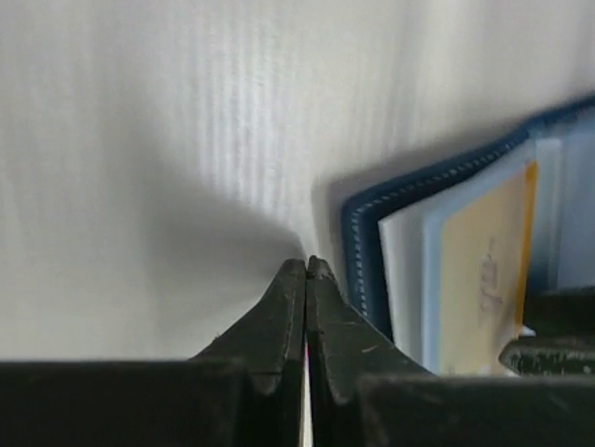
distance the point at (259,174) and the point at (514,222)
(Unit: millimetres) 89 mm
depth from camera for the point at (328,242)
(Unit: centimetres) 15.5 cm
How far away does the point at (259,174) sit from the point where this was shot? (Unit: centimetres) 13.8 cm
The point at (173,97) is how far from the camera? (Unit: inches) 4.8 in
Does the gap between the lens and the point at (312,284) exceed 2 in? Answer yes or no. yes
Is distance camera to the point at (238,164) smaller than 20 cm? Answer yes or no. yes
